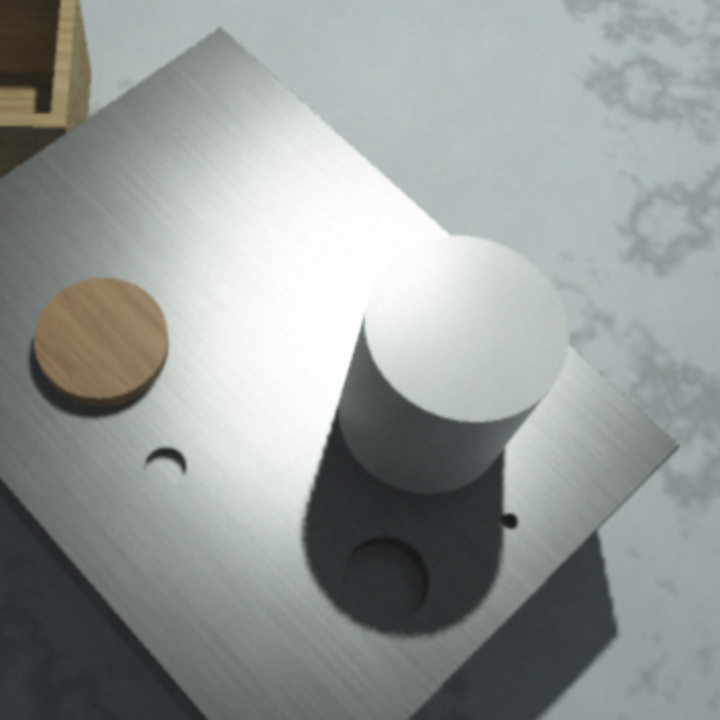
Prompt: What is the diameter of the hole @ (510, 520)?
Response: about 0.5 cm

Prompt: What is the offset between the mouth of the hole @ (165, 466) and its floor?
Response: about 0.4 cm

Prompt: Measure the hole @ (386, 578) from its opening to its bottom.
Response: about 1.0 cm

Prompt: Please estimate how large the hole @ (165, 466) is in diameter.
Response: about 1.2 cm

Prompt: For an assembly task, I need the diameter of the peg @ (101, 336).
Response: about 4.0 cm

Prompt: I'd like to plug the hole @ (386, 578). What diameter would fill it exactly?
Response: about 2.5 cm

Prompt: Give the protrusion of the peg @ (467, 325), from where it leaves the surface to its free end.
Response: about 6.1 cm

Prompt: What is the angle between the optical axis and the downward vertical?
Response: about 25°

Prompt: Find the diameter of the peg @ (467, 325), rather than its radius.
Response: about 5.2 cm

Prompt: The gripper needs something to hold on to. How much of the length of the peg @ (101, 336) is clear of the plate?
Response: about 0.7 cm

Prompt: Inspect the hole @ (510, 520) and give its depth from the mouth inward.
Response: about 0.6 cm

